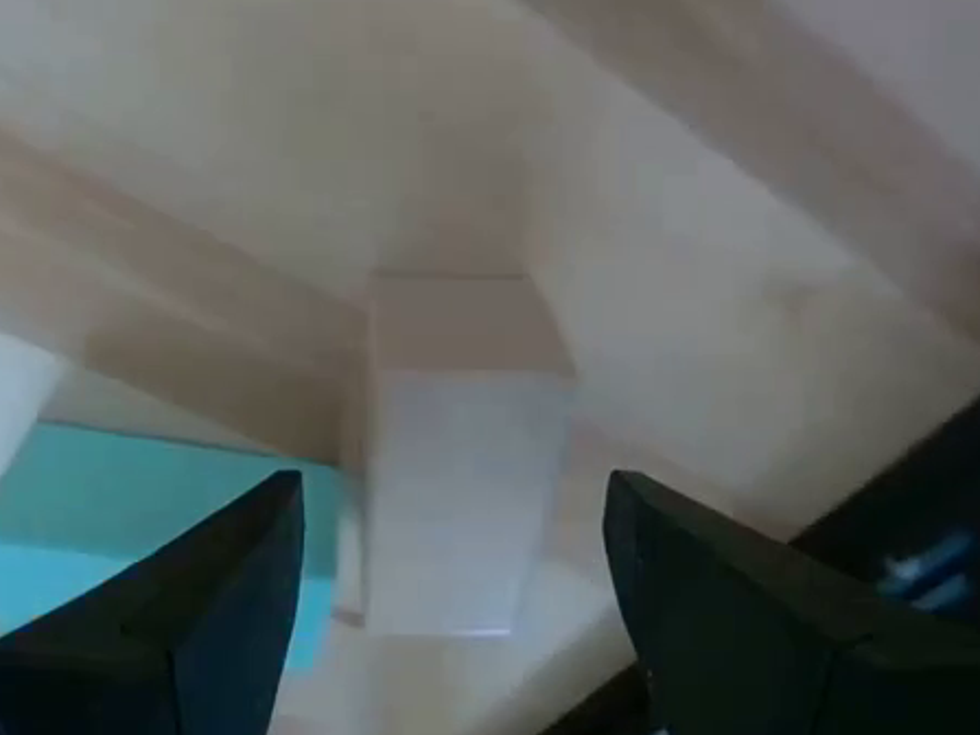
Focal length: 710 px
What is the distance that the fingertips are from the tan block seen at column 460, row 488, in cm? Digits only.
1
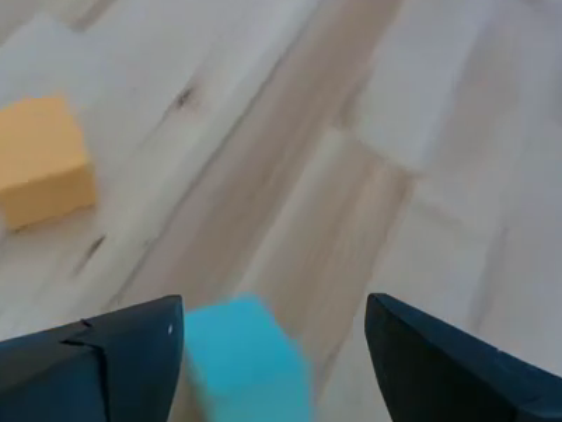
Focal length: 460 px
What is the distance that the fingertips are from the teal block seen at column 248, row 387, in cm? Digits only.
3
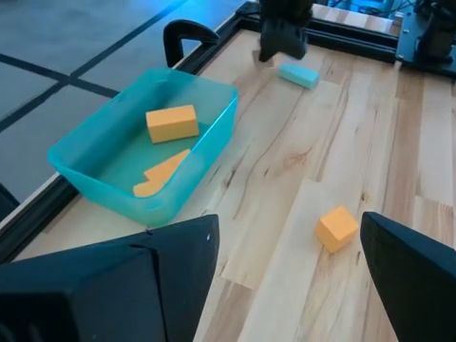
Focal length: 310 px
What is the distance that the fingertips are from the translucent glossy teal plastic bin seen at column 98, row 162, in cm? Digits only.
31
